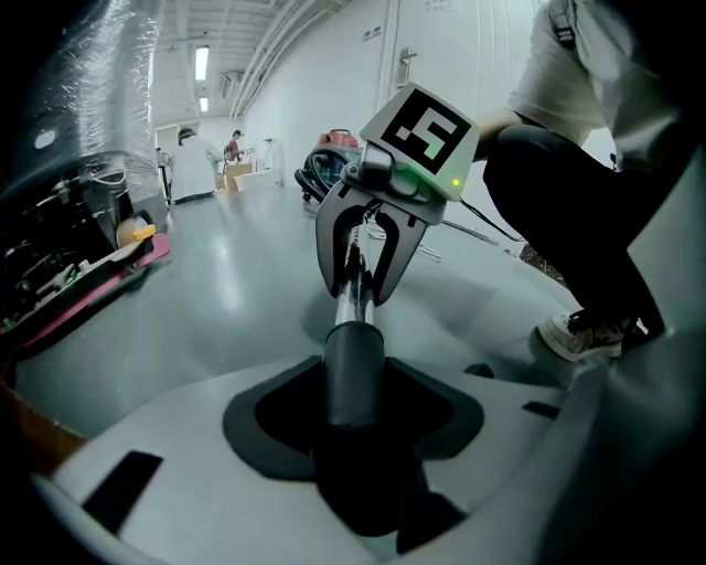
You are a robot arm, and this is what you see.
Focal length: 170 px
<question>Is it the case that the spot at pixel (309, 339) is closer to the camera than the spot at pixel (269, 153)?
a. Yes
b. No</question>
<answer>a</answer>
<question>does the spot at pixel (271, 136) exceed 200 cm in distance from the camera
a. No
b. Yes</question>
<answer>b</answer>
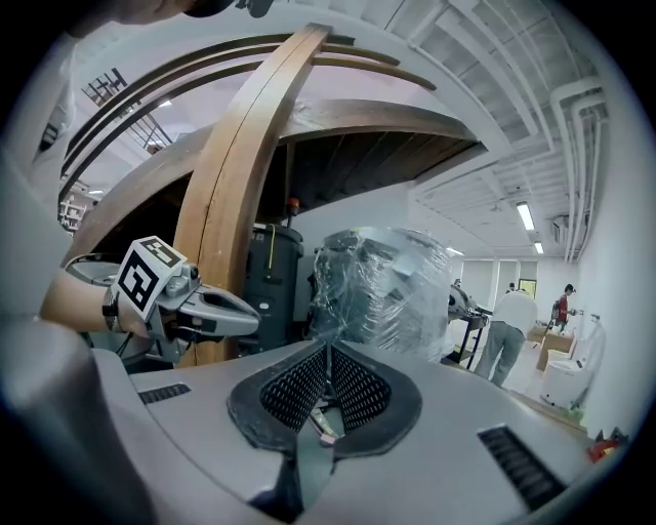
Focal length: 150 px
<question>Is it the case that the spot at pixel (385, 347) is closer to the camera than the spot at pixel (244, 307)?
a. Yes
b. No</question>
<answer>b</answer>
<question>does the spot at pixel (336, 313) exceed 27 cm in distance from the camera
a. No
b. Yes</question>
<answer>b</answer>
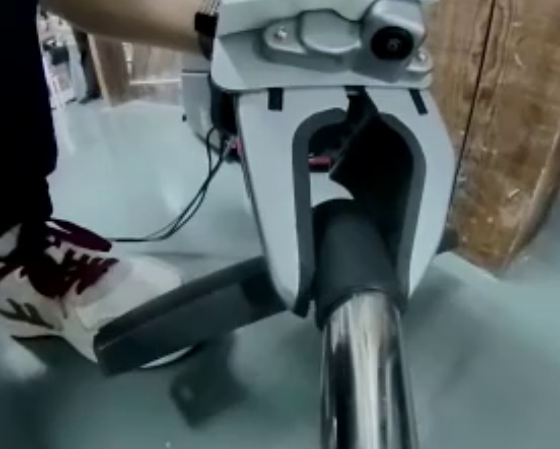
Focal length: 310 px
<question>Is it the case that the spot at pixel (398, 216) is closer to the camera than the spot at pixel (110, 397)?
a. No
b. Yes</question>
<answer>b</answer>
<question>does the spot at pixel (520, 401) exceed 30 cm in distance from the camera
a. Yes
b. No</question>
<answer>b</answer>
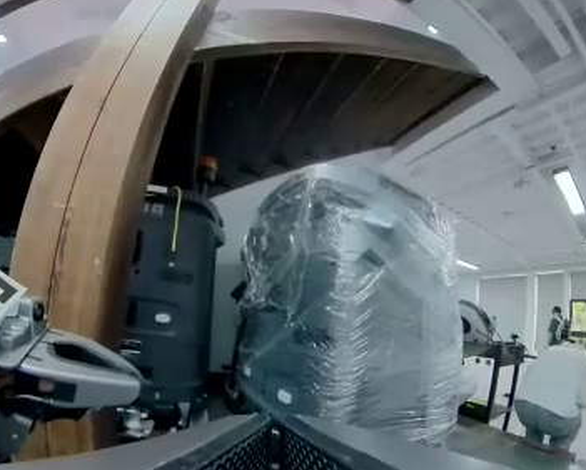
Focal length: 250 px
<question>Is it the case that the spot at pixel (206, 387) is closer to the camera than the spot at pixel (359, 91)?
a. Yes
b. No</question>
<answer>a</answer>
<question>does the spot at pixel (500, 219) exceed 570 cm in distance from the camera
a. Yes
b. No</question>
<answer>b</answer>
